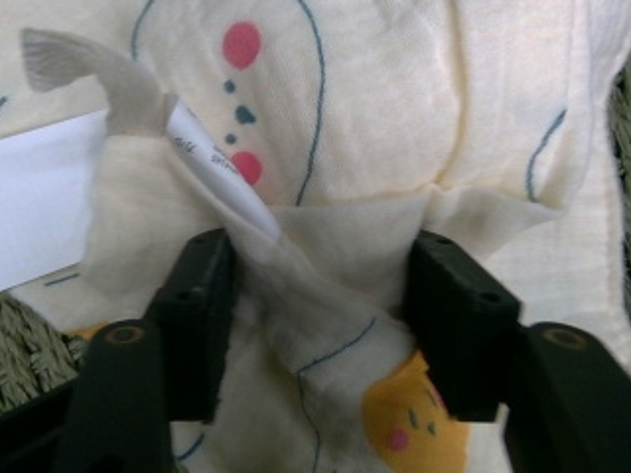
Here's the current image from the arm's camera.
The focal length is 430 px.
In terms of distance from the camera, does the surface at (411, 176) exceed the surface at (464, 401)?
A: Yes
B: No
A: Yes
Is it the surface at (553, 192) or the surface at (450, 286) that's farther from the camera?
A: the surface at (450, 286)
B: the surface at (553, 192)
B: the surface at (553, 192)
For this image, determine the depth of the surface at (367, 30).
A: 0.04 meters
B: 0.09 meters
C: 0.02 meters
B: 0.09 meters
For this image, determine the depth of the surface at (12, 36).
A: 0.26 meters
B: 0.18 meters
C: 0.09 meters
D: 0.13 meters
C: 0.09 meters
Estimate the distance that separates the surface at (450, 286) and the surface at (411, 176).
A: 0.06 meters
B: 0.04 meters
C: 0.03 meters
C: 0.03 meters
